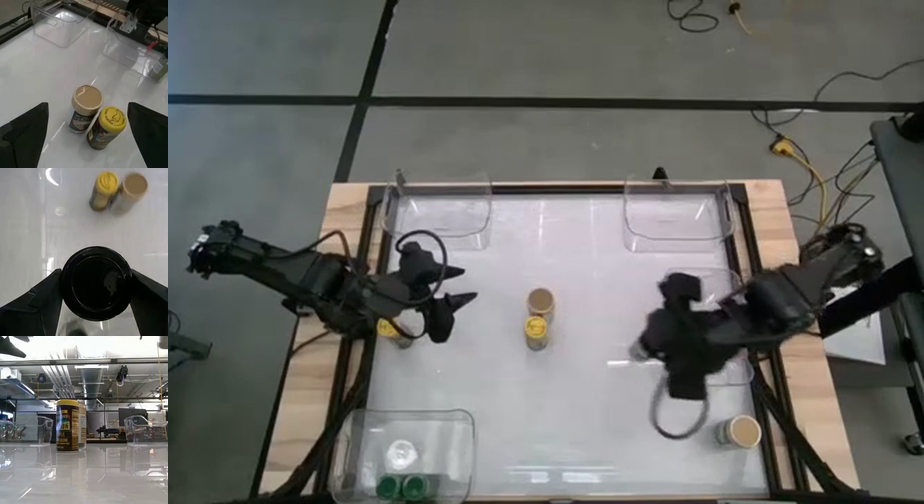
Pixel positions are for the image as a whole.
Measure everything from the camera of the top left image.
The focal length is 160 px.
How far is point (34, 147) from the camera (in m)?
0.080
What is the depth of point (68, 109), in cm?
40.2
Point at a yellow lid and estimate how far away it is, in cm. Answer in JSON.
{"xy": [111, 119], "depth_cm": 27.8}
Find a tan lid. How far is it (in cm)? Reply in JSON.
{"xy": [87, 100], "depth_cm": 29.5}
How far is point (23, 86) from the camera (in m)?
0.424
